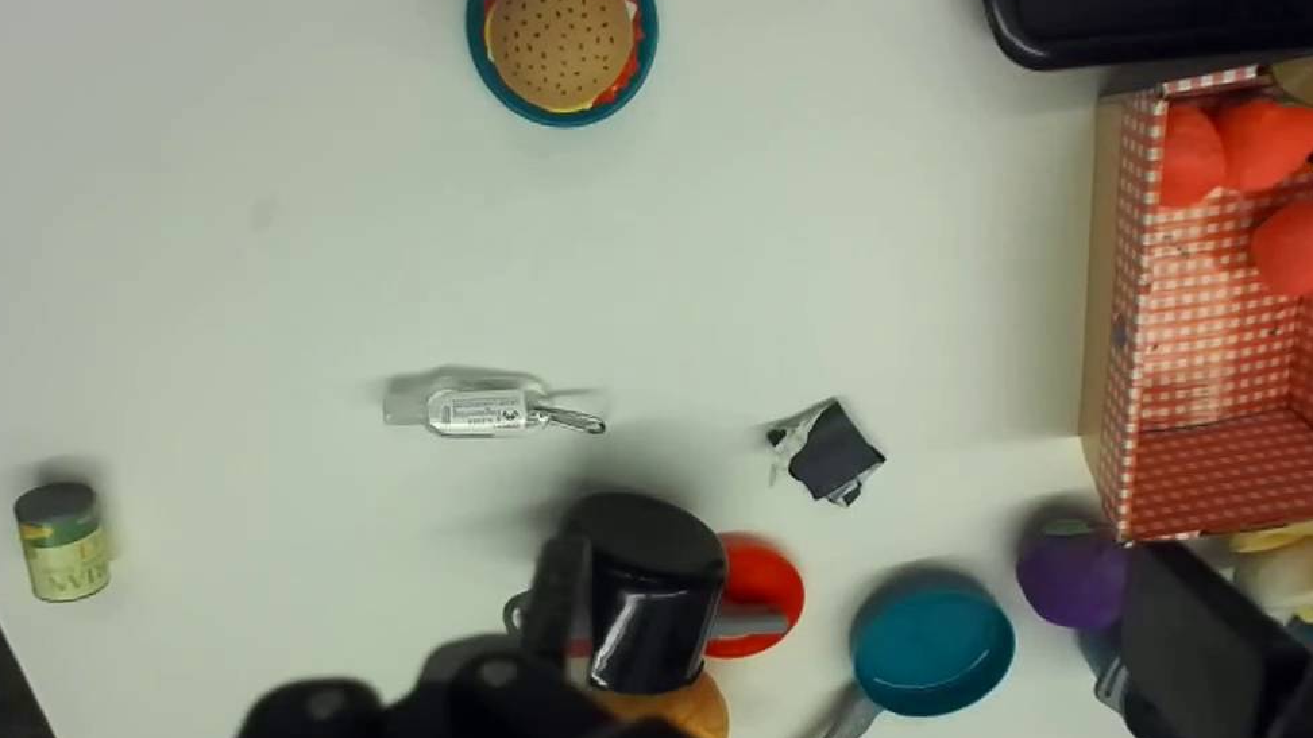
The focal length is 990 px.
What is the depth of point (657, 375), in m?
0.621
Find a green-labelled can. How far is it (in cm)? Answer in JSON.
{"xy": [66, 548], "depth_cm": 59.4}
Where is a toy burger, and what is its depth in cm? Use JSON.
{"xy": [557, 8], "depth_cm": 44.8}
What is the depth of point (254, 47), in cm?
51.4
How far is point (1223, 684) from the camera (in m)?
0.131
